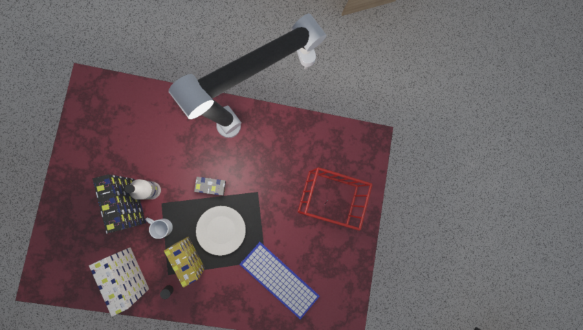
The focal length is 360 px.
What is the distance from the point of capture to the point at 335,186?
1648 mm

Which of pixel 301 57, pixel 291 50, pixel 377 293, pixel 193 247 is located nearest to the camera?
pixel 291 50

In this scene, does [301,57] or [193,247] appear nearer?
[301,57]

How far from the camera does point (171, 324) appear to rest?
211.7 cm

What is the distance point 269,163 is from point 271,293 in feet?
1.85

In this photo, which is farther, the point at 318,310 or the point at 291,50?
the point at 318,310

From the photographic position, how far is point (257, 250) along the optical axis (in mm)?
1562

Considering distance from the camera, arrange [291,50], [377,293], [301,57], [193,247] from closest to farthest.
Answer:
[291,50] < [301,57] < [193,247] < [377,293]

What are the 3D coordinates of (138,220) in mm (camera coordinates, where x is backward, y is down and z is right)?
(-1439, 222, -613)

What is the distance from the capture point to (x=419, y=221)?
236.3 cm

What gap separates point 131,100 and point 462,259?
86.52 inches

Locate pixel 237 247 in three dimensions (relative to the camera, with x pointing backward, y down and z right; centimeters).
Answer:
(-154.7, 35.7, -23.3)

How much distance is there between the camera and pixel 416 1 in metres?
2.51

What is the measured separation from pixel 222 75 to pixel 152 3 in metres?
1.67

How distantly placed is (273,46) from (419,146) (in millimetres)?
1634

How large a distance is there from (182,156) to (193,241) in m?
0.37

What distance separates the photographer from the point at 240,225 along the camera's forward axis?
5.136 feet

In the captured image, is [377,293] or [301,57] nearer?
[301,57]

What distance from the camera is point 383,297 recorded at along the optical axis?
2288 millimetres

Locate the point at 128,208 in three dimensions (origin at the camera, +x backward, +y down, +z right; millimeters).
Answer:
(-1355, 165, -617)

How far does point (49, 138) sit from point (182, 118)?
1092 millimetres

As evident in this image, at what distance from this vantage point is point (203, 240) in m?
1.54

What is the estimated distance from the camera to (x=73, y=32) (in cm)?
219.9
